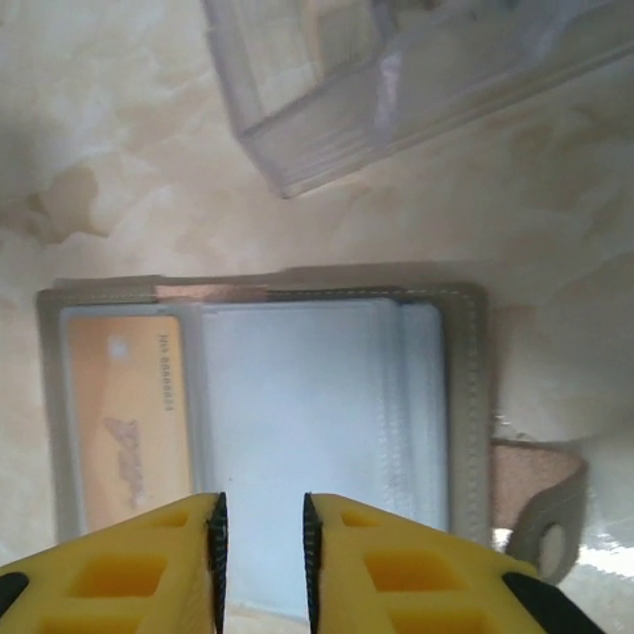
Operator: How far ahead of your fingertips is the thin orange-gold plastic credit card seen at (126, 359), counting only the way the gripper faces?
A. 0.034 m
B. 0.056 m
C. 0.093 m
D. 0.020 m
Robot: C
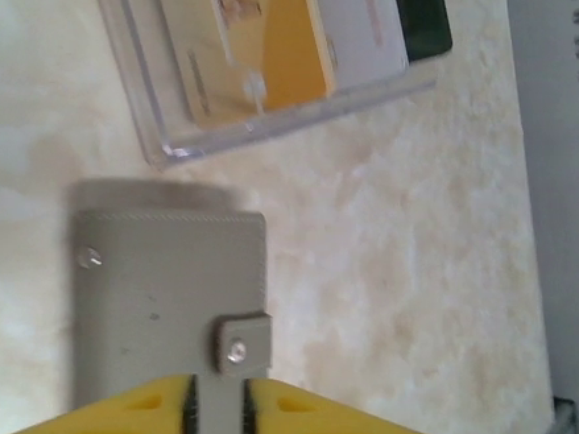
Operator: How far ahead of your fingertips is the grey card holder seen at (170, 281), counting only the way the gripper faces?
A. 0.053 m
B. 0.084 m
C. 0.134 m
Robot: B
